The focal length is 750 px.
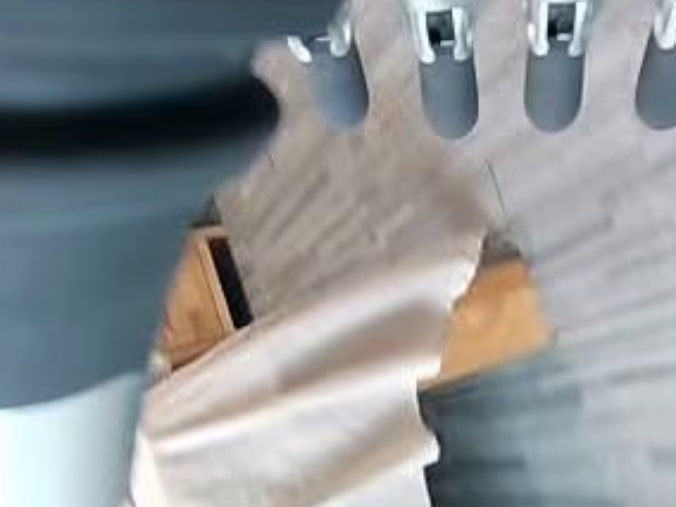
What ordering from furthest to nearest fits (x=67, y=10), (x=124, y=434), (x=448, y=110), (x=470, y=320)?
(x=470, y=320)
(x=448, y=110)
(x=124, y=434)
(x=67, y=10)

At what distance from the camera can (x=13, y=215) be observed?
71 mm

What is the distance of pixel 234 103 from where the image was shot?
0.08m

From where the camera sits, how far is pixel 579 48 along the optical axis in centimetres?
15.6

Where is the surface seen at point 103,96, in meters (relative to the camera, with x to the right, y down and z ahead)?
(-0.020, -0.014, 0.069)

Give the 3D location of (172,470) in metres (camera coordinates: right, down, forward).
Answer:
(-0.163, 0.218, 0.791)

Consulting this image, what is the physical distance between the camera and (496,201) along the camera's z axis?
1.02 metres

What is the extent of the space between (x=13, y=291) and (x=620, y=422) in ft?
3.10

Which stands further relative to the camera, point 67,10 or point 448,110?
point 448,110

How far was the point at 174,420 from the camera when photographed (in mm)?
817

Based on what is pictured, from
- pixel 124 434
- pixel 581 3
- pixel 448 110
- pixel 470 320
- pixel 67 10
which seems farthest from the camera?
pixel 470 320

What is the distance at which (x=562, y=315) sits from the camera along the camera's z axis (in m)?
0.96

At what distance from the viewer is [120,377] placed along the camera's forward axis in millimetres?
98

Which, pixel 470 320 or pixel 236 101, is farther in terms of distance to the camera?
pixel 470 320

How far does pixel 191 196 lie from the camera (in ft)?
0.26

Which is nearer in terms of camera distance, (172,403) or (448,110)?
(448,110)

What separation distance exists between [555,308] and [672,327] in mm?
179

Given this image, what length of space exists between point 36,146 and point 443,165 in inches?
41.84

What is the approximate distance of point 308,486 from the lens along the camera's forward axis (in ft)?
2.66

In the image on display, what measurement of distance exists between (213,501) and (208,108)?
0.78 m

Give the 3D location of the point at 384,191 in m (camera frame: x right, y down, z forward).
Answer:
(0.080, -0.105, 1.265)

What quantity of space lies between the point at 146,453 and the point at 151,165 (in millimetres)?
773

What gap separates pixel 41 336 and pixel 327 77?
97 millimetres
